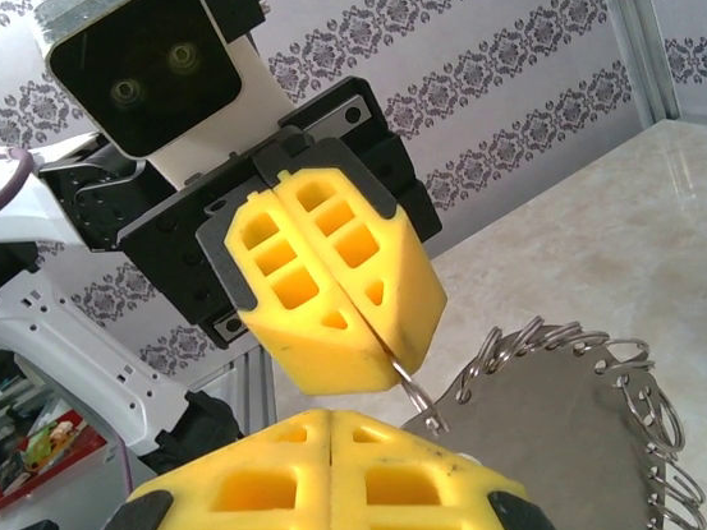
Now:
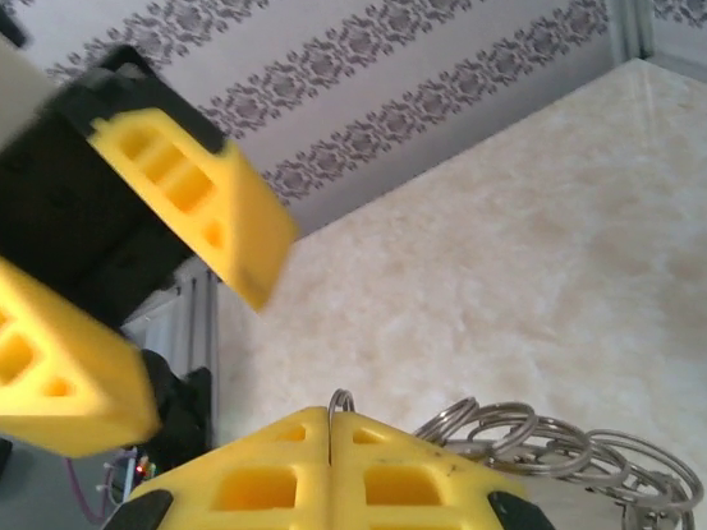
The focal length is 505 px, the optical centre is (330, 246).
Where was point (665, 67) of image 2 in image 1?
[694, 122]
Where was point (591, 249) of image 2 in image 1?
[655, 279]
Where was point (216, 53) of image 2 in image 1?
hidden
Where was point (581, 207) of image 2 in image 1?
[636, 245]
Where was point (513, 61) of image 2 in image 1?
[546, 130]
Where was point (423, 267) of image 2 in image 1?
[483, 315]
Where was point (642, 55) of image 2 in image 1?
[668, 117]
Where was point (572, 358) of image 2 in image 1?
[657, 379]
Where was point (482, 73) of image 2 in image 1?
[518, 141]
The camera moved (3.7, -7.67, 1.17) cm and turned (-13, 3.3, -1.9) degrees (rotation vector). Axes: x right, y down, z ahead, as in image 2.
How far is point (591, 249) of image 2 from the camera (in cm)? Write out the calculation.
In image 1: (655, 279)
Lens distortion: small
Without the rotation = (655, 279) rotated by (13, -3.3, 1.9) degrees = (618, 175)
Parallax in y = 175 − 249 = -74 px
Pixels from centre = 175 − 246 = -71 px
Depth = (focal length × move down − pixels from centre × move ahead) / parallax = (505 × (-7.67) − (-71) × 1.17) / (-74) = (-3873.35 − (-83.07)) / (-74) = -3790.28 / (-74) = 51.2 cm
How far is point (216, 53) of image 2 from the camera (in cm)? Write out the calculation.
In image 1: hidden, so can't triangulate
Depth ≈ 65.3 cm
